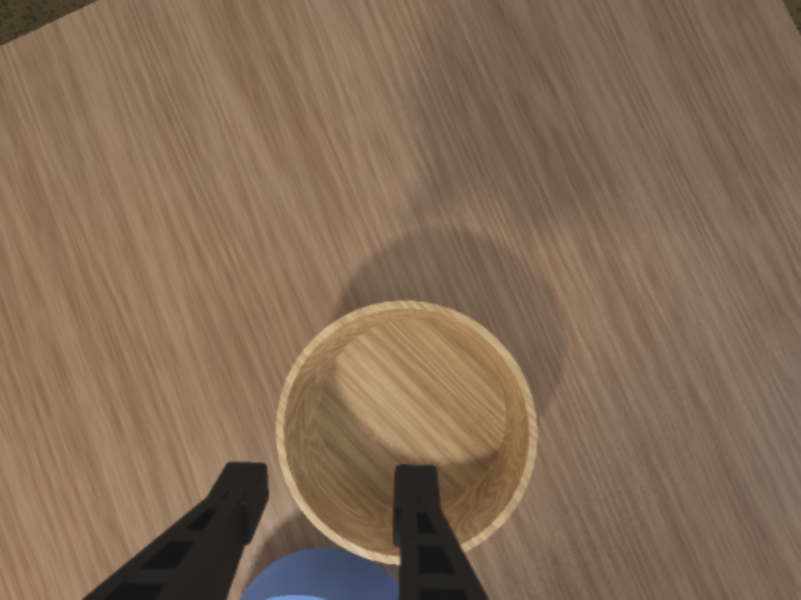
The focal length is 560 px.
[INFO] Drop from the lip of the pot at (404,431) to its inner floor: 4.9 cm
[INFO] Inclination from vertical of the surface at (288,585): 0 degrees
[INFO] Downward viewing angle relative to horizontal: 85 degrees
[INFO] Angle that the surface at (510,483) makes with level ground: 86 degrees
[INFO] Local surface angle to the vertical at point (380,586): 0 degrees
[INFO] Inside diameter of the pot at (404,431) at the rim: 9.5 cm
